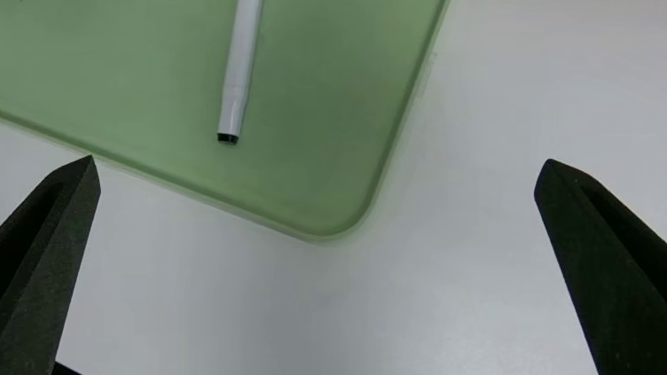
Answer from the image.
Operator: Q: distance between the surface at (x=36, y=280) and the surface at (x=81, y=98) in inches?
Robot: 13.8
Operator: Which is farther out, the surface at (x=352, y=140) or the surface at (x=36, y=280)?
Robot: surface at (x=352, y=140)
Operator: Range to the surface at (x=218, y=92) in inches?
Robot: 15.1
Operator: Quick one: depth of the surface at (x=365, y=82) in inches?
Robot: 14.7
